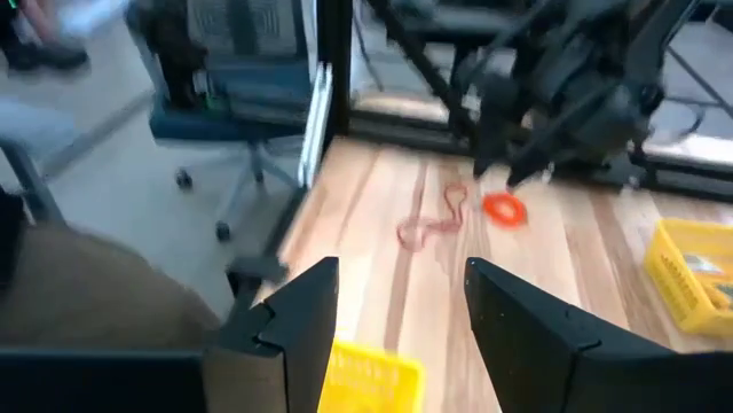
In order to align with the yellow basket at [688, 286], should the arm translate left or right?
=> right
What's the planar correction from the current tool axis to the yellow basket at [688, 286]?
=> right: 0.291 m and down: 0.135 m
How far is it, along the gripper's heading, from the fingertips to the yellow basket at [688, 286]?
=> 0.203 m
